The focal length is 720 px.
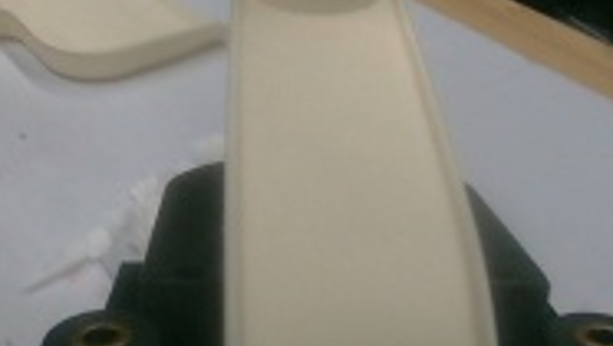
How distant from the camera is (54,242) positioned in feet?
0.925

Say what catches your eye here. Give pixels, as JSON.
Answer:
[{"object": "brush", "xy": [350, 304]}]

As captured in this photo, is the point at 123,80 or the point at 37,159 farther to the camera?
the point at 123,80

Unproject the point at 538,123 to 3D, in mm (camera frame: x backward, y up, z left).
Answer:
(-389, 26, -122)

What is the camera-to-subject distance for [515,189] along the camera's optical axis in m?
0.343

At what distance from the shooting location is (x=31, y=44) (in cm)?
37.7

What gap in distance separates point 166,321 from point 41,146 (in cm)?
27.1

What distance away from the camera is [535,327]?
0.079m

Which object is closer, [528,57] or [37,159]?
[37,159]

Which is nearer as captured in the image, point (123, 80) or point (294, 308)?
point (294, 308)

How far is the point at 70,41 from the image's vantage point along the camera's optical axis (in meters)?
0.399

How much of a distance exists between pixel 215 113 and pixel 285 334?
0.976 ft

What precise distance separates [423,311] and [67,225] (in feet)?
0.800

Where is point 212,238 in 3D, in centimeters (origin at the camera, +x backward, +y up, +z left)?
(-8.9, -0.8, 1.2)

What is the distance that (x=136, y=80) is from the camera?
0.378m

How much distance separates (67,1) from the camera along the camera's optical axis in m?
0.434

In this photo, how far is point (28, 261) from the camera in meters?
0.272

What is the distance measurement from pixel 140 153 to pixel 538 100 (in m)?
0.220
